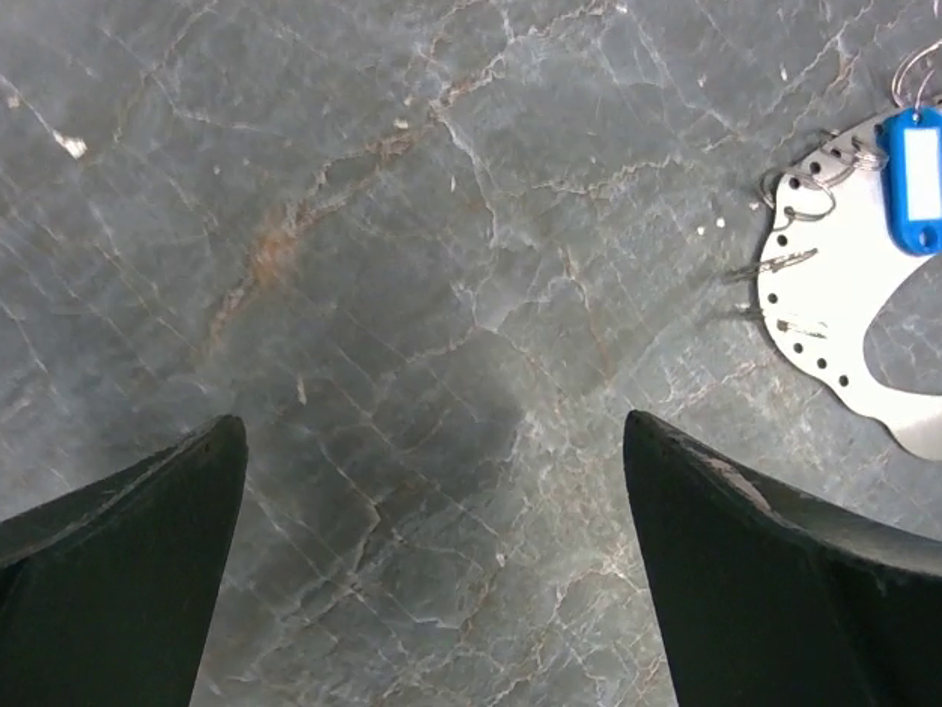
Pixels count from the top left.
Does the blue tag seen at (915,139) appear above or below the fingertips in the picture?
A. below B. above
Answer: B. above
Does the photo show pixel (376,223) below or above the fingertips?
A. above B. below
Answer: A. above
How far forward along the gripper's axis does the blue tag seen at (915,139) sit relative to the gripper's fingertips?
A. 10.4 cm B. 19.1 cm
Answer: A. 10.4 cm
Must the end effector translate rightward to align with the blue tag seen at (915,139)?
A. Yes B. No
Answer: A. Yes
